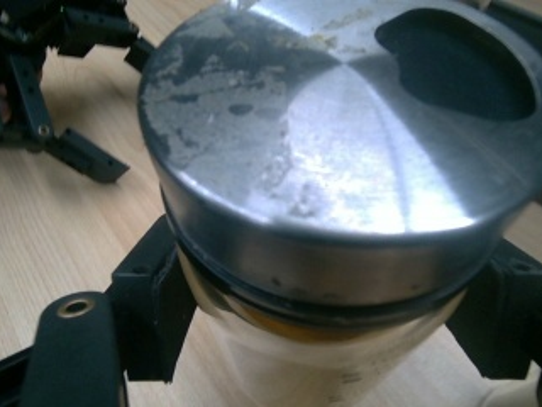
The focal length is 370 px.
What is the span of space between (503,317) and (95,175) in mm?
211

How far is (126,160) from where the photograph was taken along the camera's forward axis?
0.236m

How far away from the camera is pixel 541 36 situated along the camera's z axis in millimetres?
321

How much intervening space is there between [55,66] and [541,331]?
0.352 meters

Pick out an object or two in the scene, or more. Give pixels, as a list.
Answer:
- steel-lidded jar (341, 170)

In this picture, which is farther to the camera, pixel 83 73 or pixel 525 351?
pixel 83 73

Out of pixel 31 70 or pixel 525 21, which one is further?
pixel 525 21

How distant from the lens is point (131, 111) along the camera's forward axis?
0.880 ft

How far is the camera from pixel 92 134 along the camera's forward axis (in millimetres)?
252

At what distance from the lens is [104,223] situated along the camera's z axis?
207mm

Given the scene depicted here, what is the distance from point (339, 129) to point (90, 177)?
201 millimetres

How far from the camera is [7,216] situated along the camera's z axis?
0.695 feet

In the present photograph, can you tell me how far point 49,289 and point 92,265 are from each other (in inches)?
0.87

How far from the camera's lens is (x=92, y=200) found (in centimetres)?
21.7

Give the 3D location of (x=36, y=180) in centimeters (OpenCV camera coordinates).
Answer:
(-14.4, -1.4, 22.7)

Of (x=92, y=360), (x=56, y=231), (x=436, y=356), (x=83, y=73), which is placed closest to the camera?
(x=92, y=360)

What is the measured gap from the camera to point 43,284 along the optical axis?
0.186m

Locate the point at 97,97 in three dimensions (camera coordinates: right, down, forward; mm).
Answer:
(-131, -80, 279)
